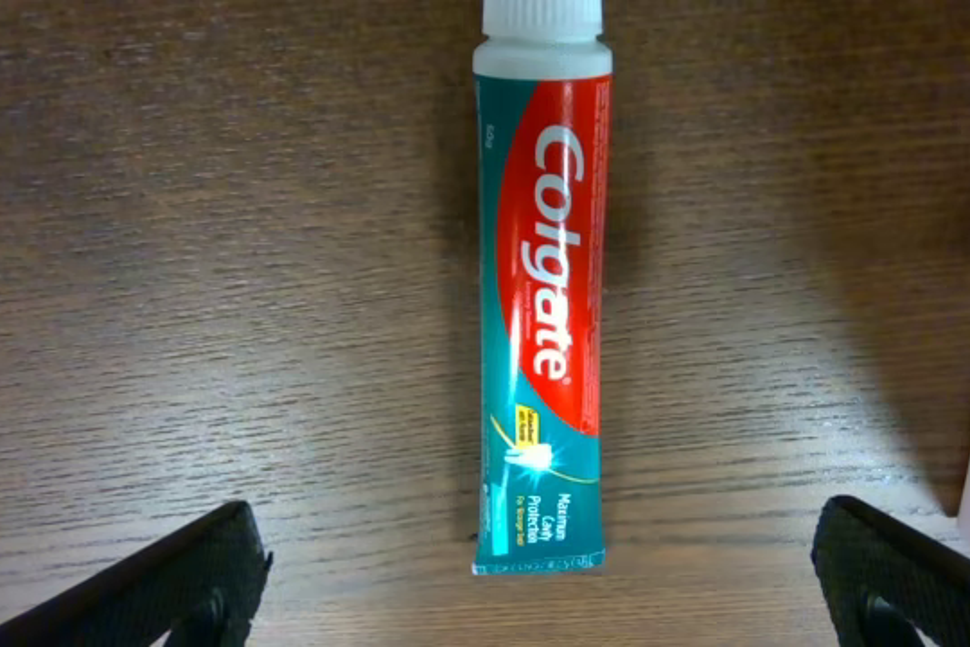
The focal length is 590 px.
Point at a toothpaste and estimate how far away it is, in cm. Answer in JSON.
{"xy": [541, 63], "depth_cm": 8.4}
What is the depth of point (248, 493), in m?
0.148
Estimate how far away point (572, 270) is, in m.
0.099
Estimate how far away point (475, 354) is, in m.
0.129
